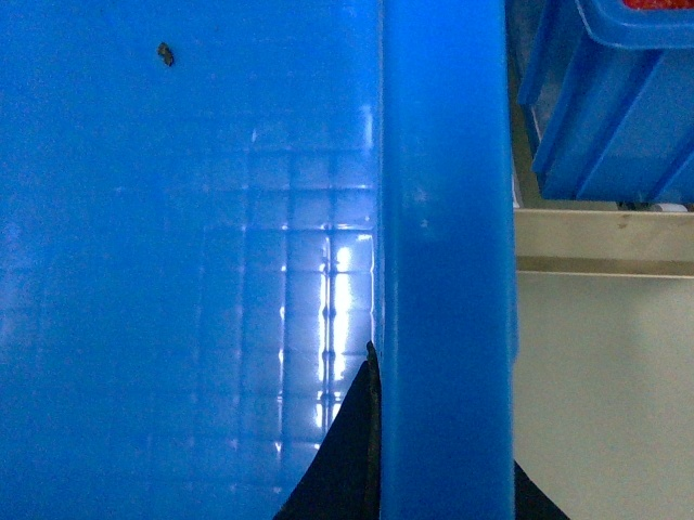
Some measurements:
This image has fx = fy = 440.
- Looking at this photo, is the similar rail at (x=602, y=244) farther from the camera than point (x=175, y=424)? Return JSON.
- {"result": true}
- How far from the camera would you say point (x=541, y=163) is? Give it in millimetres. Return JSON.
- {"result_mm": 374}
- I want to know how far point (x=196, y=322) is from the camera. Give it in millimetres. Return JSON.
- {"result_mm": 214}
